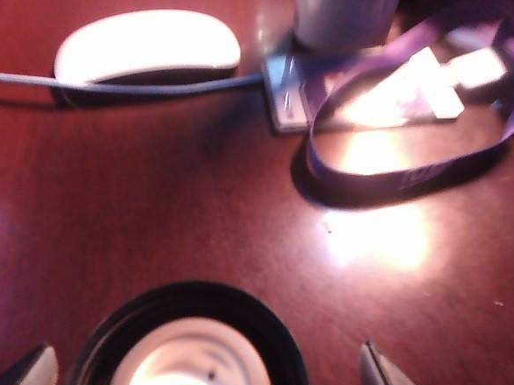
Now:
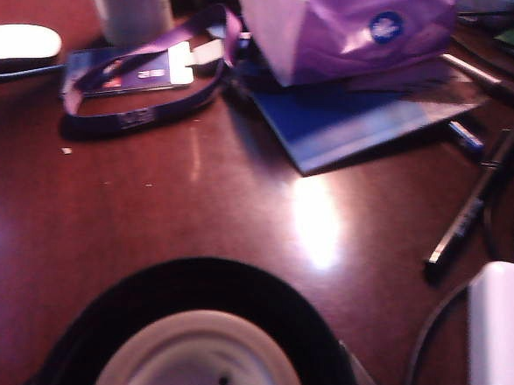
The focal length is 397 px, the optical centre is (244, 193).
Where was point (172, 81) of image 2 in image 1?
[436, 114]
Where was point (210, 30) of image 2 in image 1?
[454, 34]
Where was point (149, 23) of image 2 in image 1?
[378, 18]
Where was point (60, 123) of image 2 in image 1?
[291, 173]
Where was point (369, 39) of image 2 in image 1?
out of view
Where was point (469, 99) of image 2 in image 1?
out of view
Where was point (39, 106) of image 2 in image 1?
[247, 142]
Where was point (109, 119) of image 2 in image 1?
[388, 177]
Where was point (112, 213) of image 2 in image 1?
[464, 360]
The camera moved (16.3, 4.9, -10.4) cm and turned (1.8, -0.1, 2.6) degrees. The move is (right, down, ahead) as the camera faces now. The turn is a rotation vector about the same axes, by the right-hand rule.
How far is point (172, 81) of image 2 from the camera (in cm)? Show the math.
Same point in image 1: (436, 114)
Lens distortion: small
Without the rotation = (436, 114) rotated by (-1.8, 0.1, -2.6) degrees = (432, 118)
Parallax in x = 432 − 172 = 260 px
Pixels from centre = 432 − 244 = 188 px
Depth = (focal length × move right − pixels from centre × move ahead) / parallax = (397 × 16.3 − 188 × (-10.4)) / 260 = (6471.1 − (-1955.2)) / 260 = 8426.3 / 260 = 32.4 cm
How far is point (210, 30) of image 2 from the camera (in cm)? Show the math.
Same point in image 1: (454, 34)
Lens distortion: small
Without the rotation = (454, 34) rotated by (-1.8, 0.1, -2.6) degrees = (445, 39)
Parallax in x = 445 − 210 = 235 px
Pixels from centre = 445 − 244 = 201 px
Depth = (focal length × move right − pixels from centre × move ahead) / parallax = (397 × 16.3 − 201 × (-10.4)) / 235 = (6471.1 − (-2090.4)) / 235 = 8561.5 / 235 = 36.4 cm
